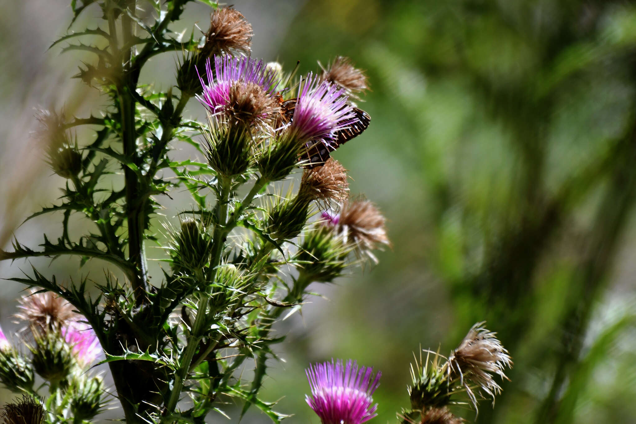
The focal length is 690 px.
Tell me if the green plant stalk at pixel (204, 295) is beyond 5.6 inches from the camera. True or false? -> True
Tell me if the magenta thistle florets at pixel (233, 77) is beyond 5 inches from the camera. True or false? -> True
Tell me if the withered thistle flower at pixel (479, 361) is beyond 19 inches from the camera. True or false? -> False
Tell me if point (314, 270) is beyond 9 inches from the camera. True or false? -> True
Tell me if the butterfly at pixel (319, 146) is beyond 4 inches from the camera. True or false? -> True
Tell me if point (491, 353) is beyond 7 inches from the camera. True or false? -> True
